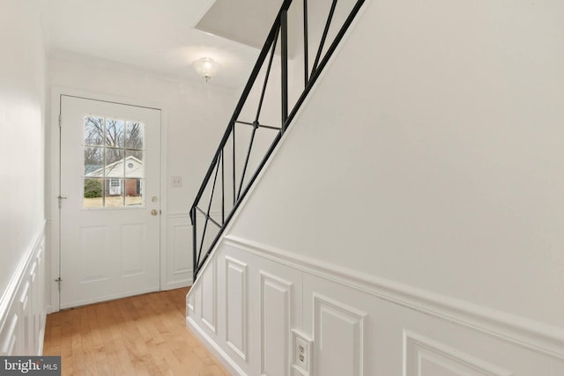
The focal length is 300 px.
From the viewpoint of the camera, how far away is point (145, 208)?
3.31m

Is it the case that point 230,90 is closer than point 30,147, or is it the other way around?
point 30,147

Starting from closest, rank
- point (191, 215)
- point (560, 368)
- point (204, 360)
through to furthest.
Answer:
1. point (560, 368)
2. point (204, 360)
3. point (191, 215)

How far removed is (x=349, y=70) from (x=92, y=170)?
2853 mm

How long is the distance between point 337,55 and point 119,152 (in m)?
2.75

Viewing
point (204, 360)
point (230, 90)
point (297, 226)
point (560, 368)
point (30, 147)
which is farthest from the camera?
point (230, 90)

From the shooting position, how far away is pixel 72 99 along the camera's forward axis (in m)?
2.89

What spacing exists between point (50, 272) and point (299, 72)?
113 inches

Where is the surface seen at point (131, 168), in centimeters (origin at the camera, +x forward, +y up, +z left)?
(322, 21, 159)

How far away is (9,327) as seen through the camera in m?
0.93

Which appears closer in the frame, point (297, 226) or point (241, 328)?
point (297, 226)

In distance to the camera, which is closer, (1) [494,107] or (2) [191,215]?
(1) [494,107]

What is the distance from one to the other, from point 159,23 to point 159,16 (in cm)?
10

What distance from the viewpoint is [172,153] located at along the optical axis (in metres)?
3.44

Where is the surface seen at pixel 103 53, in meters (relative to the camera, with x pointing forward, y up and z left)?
(2.86, 1.27, 1.68)

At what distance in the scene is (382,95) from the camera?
1.01 metres

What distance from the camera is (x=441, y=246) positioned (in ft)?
2.80

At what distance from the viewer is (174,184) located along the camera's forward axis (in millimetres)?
3459

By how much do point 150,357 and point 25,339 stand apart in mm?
996

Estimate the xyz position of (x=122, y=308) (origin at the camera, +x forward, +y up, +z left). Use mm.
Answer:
(2918, -1158, 1526)

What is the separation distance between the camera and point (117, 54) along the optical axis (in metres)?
2.88

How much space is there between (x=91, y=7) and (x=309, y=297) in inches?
96.1

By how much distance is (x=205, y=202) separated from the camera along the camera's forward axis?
3.66 meters
